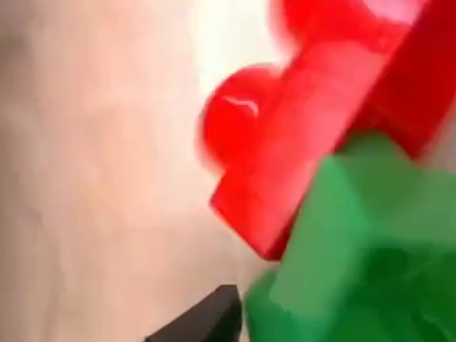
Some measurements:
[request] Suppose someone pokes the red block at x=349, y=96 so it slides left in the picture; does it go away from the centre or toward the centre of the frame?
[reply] toward the centre
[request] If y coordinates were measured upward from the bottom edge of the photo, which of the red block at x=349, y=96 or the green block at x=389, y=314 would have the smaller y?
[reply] the green block
